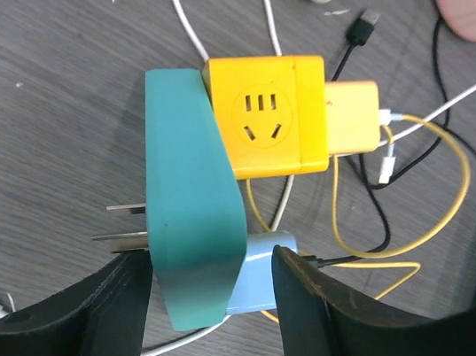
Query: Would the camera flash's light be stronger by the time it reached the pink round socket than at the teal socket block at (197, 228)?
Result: no
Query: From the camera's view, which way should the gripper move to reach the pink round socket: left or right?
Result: right
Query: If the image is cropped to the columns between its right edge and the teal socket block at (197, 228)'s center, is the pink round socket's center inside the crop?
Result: yes
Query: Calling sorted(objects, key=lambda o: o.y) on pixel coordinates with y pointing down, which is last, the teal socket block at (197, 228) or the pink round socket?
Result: the teal socket block
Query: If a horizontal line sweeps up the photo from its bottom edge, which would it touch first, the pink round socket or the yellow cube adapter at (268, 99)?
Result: the yellow cube adapter
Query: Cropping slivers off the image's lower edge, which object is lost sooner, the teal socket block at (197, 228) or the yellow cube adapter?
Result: the teal socket block
